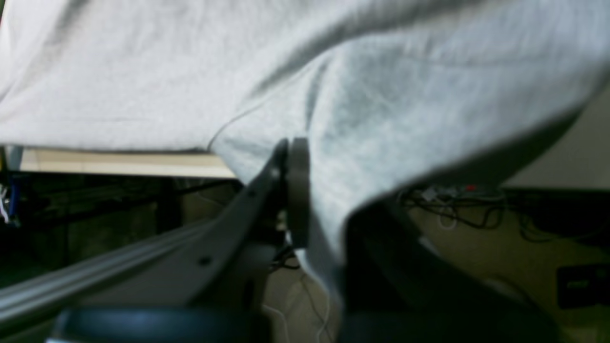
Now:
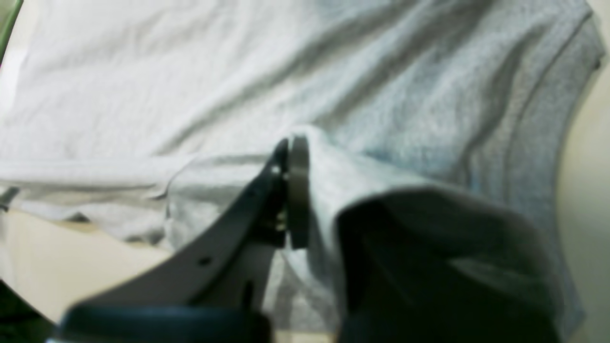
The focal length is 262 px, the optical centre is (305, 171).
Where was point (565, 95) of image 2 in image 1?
out of view
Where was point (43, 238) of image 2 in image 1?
[46, 87]
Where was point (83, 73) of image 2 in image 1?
out of view
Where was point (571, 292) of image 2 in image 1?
out of view
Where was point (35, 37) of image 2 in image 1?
out of view
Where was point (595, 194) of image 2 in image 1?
out of view
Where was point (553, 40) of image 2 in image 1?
out of view
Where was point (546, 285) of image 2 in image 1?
out of view
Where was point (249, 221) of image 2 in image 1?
on the gripper
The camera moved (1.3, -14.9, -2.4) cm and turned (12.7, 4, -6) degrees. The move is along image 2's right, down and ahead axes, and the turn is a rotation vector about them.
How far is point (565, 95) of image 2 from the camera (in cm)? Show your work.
In image 1: out of view, so can't triangulate
Estimated depth ≈ 14.2 cm
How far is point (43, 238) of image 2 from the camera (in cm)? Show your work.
In image 1: (46, 87)
Lens distortion: small
Without the rotation = (46, 87) rotated by (-12.7, -4, 6) degrees = (32, 117)
Parallax in y = 117 − 238 = -121 px
Pixels from centre = 117 − 171 = -54 px
Depth = (focal length × move down − pixels from centre × move ahead) / parallax = (262 × (-14.9) − (-54) × (-2.4)) / (-121) = (-3903.8 − 129.6) / (-121) = -4033.4 / (-121) = 33.3 cm
